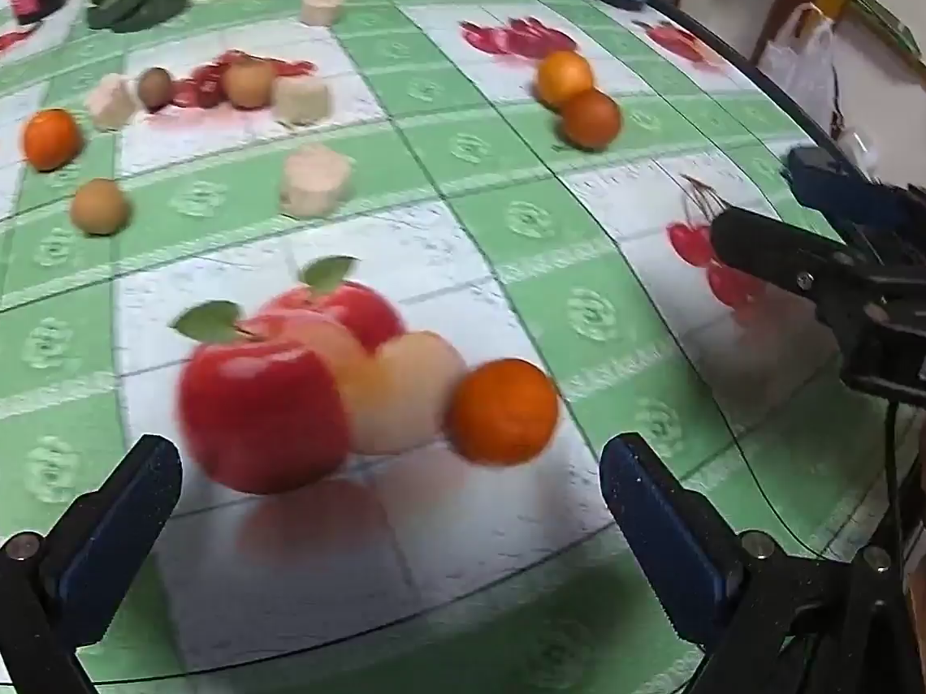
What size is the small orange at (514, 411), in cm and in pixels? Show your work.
True size: about 3.2 cm
Edges: (447, 411), (558, 411)
Apparent size = 558 - 447 = 111 px
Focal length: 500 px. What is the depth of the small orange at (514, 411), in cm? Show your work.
Distance from the camera = focal length * true size / apparent size = 500 * 3.2 / 111 = 14.4 cm
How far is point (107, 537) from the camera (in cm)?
6.9
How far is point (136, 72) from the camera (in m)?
0.263
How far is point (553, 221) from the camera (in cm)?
20.4
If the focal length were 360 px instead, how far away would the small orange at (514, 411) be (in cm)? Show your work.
Distance from the camera = focal length * true size / apparent size = 360 * 3.2 / 111 = 10.4 cm
